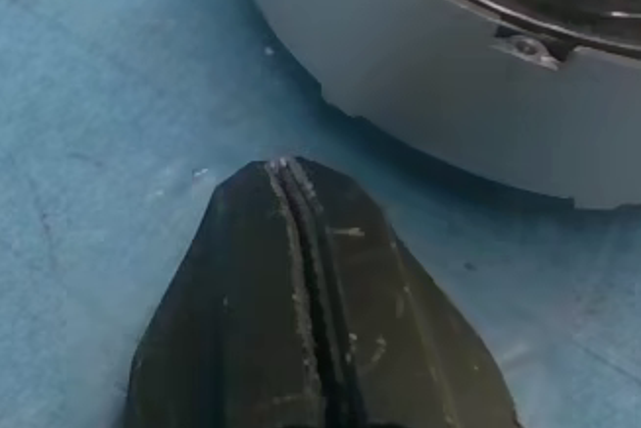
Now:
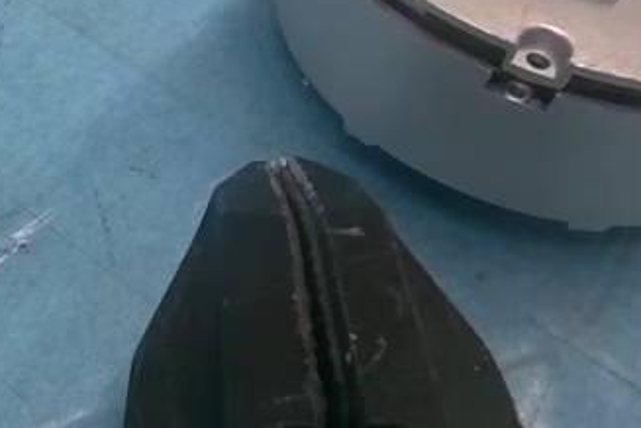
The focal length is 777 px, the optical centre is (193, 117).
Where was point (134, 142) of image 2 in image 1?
[75, 124]
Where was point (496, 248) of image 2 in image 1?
[486, 233]
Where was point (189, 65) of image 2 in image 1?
[136, 35]
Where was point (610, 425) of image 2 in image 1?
out of view
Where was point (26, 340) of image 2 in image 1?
out of view
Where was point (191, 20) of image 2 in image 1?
out of view
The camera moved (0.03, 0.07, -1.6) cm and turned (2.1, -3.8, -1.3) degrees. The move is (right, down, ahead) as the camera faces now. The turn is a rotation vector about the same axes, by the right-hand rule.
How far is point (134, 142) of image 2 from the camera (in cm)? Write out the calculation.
In image 1: (75, 124)
Lens distortion: small
Corrected for the turn = (75, 124) rotated by (-2.1, 3.8, 1.3) degrees = (127, 150)
Parallax in y = 150 - 142 = 8 px, too small to triangulate
Estimated depth ≈ 12.9 cm
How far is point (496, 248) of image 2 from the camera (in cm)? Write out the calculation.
In image 1: (486, 233)
Lens distortion: small
Corrected for the turn = (486, 233) rotated by (-2.1, 3.8, 1.3) degrees = (545, 273)
Parallax in x = 545 - 496 = 49 px
Pixels from centre = 545 - 193 = 352 px
Depth = (focal length * move right - pixels from centre * move ahead) / parallax = (777 * 0.03 - 352 * (-1.6)) / 49 = (23.31 - (-563.2)) / 49 = 586.51 / 49 = 12.0 cm
